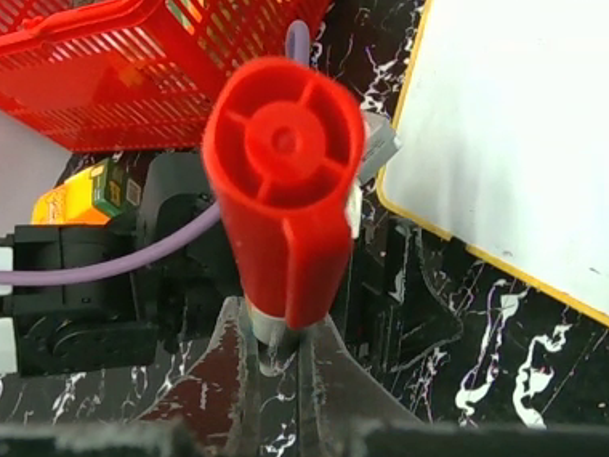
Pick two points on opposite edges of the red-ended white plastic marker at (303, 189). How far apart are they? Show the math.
Real size ≈ 1.6 cm
Opposite edges: (221, 214), (354, 174)
Apparent size = sqrt((354 - 221)^2 + (214 - 174)^2) = 139 px
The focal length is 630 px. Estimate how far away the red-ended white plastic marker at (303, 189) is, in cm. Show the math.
Depth = focal length * real size / apparent size = 630 * 1.6 / 139 = 7.3 cm
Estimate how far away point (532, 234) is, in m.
0.43
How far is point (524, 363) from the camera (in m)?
0.44
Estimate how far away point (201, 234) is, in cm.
31.2
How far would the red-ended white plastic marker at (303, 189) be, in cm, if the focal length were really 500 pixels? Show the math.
Depth = focal length * real size / apparent size = 500 * 1.6 / 139 = 5.8 cm
